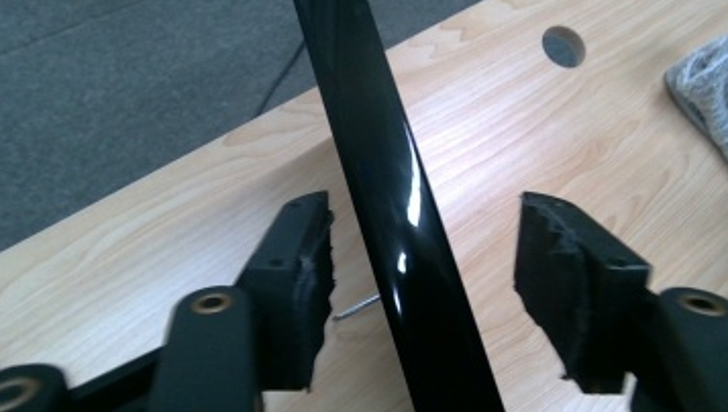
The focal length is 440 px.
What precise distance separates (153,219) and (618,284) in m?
0.339

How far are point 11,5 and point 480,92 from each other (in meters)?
1.160

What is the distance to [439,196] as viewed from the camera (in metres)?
0.383

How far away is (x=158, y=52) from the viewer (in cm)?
107.6

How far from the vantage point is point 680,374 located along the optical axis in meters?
0.057

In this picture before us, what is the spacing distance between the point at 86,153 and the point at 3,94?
218 mm

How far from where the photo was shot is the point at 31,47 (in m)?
1.028

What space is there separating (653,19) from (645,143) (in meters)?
0.155

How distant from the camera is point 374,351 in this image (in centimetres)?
34.0

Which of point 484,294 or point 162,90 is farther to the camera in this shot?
point 162,90

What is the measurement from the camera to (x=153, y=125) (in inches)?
40.41

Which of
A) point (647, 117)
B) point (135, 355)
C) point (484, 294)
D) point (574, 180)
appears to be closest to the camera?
point (135, 355)

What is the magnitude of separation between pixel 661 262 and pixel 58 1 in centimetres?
130.8

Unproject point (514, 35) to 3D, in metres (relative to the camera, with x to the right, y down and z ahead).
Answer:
(0.152, -0.171, 0.443)

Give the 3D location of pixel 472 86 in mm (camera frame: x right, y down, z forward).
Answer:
(103, -113, 419)

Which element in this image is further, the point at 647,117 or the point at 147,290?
the point at 647,117

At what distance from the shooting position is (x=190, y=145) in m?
1.029

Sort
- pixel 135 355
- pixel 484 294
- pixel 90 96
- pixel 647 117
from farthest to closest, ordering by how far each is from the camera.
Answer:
1. pixel 90 96
2. pixel 647 117
3. pixel 484 294
4. pixel 135 355

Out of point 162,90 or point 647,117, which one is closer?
point 647,117

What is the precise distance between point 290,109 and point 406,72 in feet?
0.373

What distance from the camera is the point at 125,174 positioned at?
98.8 cm

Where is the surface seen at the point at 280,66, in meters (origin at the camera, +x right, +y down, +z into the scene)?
(-0.207, -0.347, 1.120)

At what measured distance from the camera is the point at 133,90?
1.041 meters
